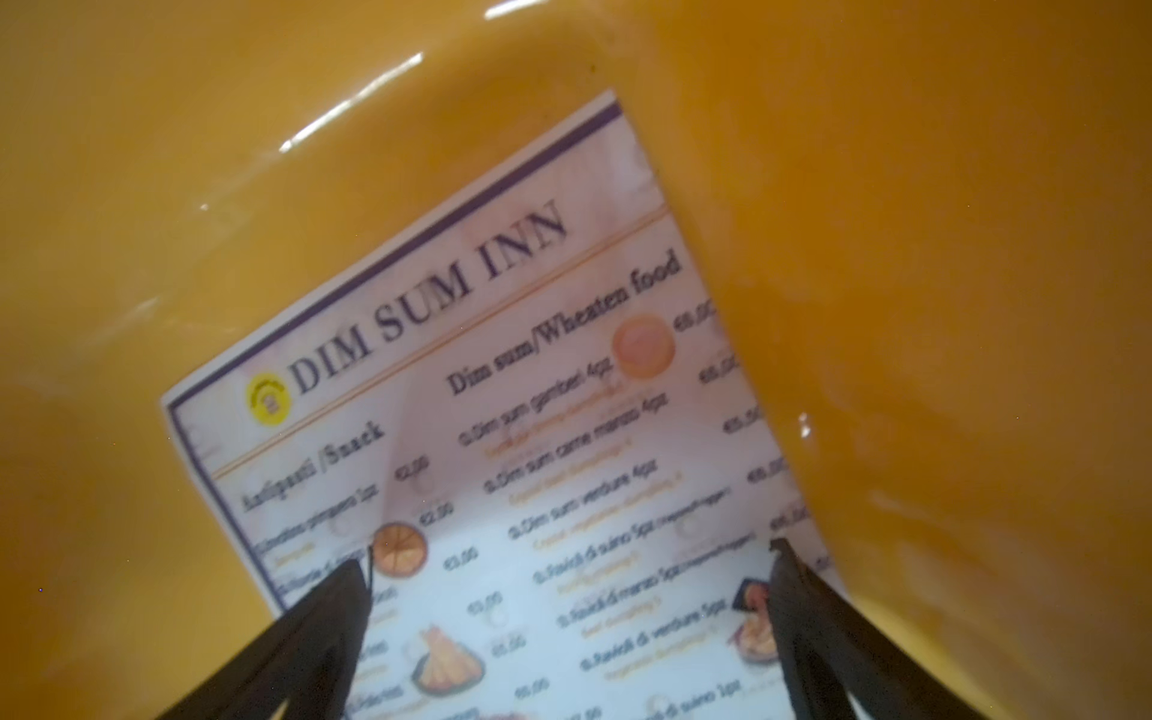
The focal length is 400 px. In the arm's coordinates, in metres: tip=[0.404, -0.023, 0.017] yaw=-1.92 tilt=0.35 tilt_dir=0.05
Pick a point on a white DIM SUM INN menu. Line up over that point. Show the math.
White DIM SUM INN menu: pixel (489, 423)
Going straight down, the gripper lands at: (570, 569)
Error right in the image ≈ -0.020 m
Error up in the image ≈ 0.034 m
Image right, in the arm's axes = (cos(yaw), sin(yaw)) = (cos(-1.92), sin(-1.92)) = (-0.342, -0.940)
Image up, in the arm's axes = (-sin(yaw), cos(yaw)) = (0.940, -0.342)
Move = error right · image right + error up · image up = -0.020 · (-0.342, -0.940) + 0.034 · (0.940, -0.342) = (0.039, 0.007) m
Target = tip + move = (0.404, -0.023) + (0.039, 0.007) = (0.443, -0.016) m
Length of the move = √(0.039² + 0.007²) = 0.040 m
Lined up before the move (within 0.02 m)? 0.040 ≥ 0.02, so no
